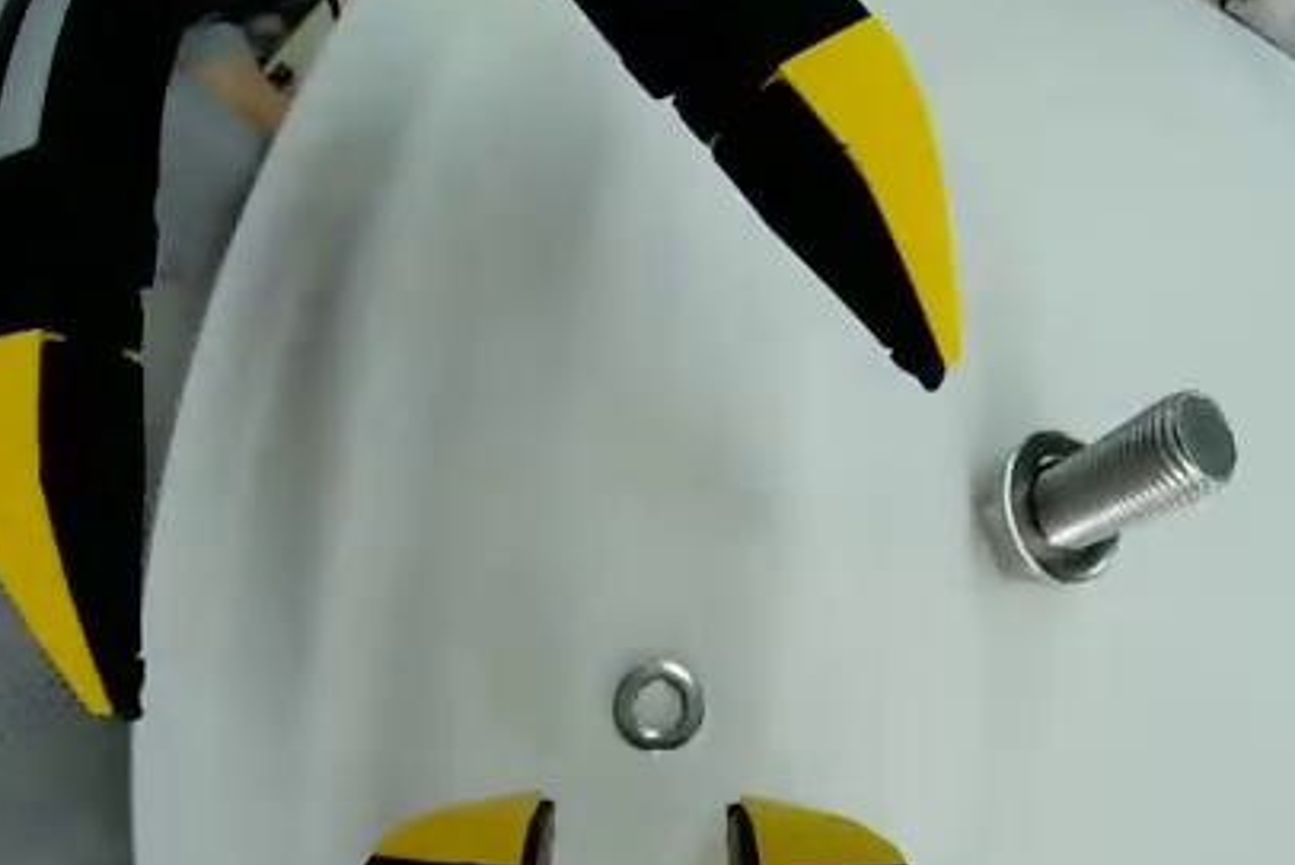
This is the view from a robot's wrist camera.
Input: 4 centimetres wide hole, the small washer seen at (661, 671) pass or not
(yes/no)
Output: Yes
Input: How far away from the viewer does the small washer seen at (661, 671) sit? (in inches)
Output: 5.7
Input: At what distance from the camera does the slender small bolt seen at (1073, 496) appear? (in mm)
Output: 115
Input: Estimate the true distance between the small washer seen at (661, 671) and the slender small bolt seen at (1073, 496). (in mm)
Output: 96
